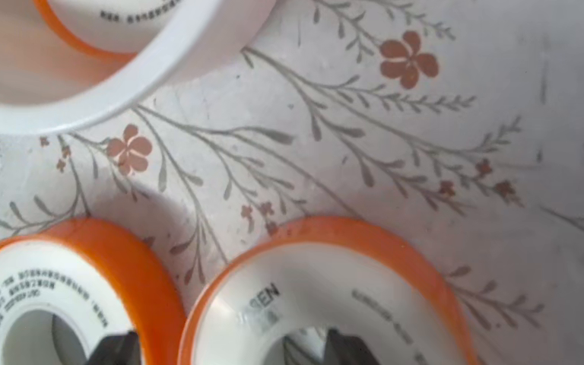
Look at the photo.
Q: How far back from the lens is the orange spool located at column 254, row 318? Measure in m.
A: About 0.130 meters.
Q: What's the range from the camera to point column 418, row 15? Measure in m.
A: Roughly 0.135 meters.
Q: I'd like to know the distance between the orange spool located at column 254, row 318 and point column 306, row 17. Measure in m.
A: ~0.075 meters
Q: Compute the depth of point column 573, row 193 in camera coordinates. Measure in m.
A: It's roughly 0.134 meters from the lens.
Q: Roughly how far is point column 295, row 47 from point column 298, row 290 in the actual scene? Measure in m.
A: It's about 0.061 meters.
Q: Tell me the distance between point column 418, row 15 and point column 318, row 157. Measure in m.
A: I get 0.045 meters.
